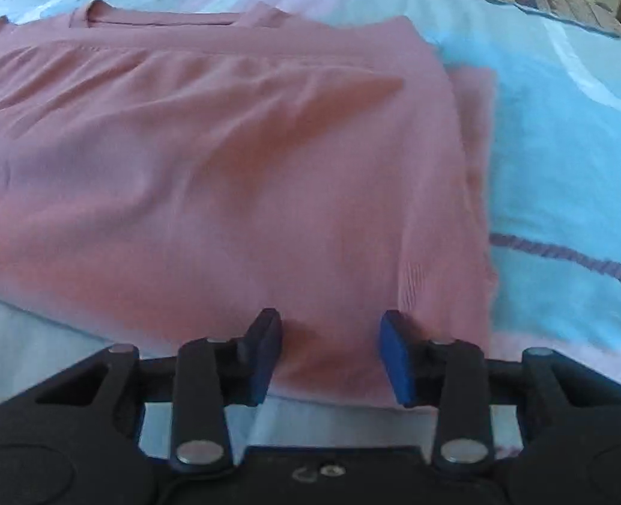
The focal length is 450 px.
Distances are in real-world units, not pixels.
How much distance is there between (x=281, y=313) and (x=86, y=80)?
20.1 centimetres

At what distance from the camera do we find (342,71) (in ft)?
0.790

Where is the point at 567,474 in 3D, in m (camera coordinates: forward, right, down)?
(0.048, 0.034, 0.031)

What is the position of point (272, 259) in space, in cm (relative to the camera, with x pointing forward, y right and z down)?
(16.5, -1.4, 0.3)

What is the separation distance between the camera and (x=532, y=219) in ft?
0.673

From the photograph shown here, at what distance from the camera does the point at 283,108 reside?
0.713ft

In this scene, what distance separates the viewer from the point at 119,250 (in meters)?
0.177

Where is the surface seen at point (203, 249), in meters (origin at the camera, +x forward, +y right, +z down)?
(0.175, -0.042, -0.001)

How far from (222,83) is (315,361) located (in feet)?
0.530

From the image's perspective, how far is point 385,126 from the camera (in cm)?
21.7

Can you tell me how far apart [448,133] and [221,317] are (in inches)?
5.52

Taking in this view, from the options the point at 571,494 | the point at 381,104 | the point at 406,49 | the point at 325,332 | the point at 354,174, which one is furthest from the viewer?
the point at 406,49

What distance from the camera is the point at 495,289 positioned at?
176 mm

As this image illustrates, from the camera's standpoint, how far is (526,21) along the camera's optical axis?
372 millimetres

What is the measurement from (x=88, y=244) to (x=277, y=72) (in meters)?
0.140

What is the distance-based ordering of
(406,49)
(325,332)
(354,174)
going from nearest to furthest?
1. (325,332)
2. (354,174)
3. (406,49)

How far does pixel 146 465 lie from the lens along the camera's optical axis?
54 mm

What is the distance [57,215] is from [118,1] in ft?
1.069

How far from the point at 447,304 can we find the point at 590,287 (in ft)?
0.298

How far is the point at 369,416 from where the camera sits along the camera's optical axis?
0.144 m

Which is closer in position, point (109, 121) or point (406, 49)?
point (109, 121)

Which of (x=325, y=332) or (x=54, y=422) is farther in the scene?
(x=325, y=332)

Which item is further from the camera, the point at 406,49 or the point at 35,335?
the point at 406,49
